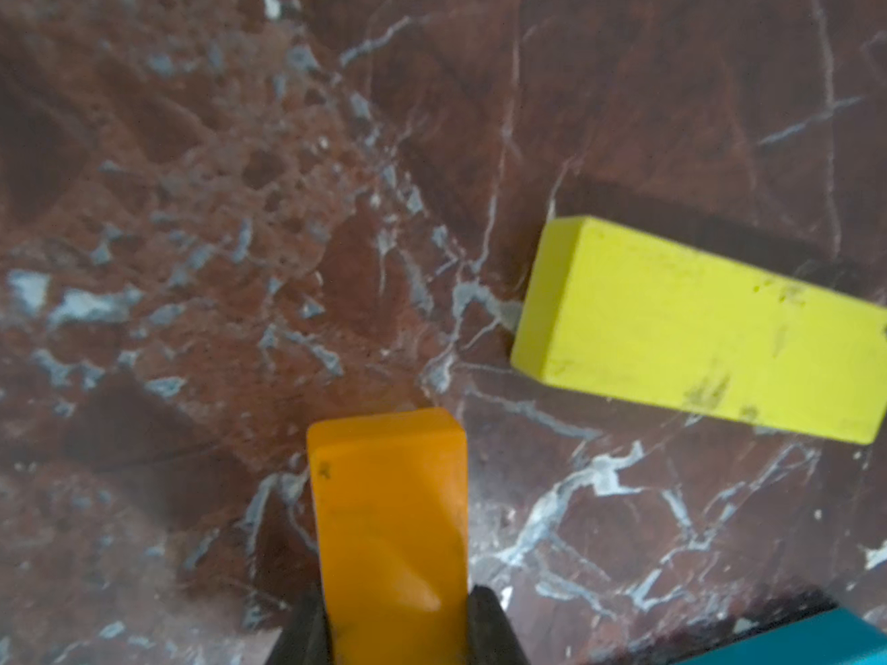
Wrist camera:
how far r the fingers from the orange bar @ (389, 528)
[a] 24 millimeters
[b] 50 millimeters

a

